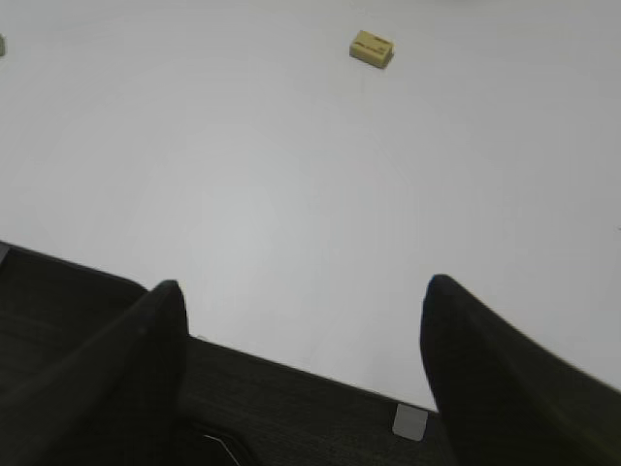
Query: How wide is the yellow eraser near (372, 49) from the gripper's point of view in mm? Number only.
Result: 22
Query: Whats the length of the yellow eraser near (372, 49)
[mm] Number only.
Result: 35
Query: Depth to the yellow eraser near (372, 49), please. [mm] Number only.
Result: 397
